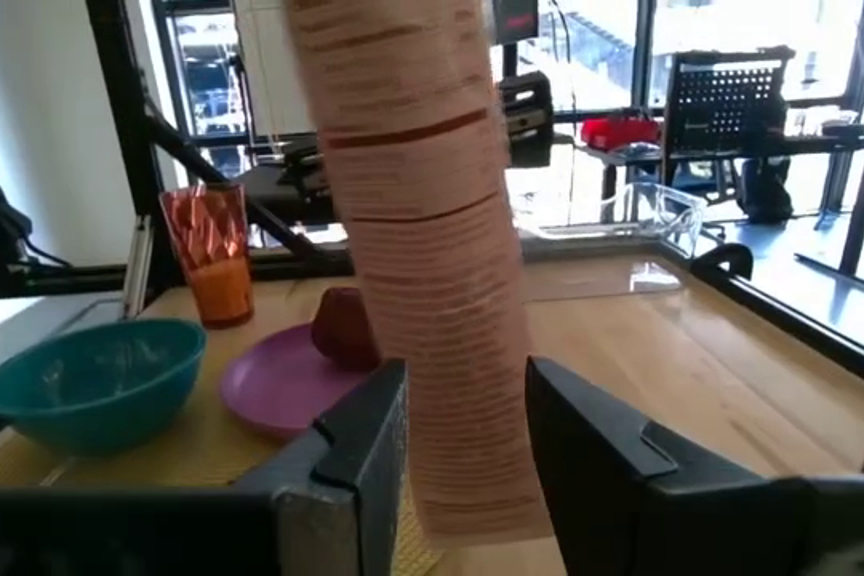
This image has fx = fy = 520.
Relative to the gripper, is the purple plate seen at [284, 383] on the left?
yep
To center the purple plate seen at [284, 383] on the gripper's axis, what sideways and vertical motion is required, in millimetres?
It's 133 mm to the left and 185 mm down.
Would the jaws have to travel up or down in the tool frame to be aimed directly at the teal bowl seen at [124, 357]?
In the tool frame, the vertical direction toward the teal bowl seen at [124, 357] is down.
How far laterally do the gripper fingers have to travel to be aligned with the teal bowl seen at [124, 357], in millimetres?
Probably 272 mm to the left.
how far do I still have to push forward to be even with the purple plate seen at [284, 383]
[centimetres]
About 31.0 cm.
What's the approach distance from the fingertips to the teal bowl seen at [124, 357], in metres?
Still 0.310 m.
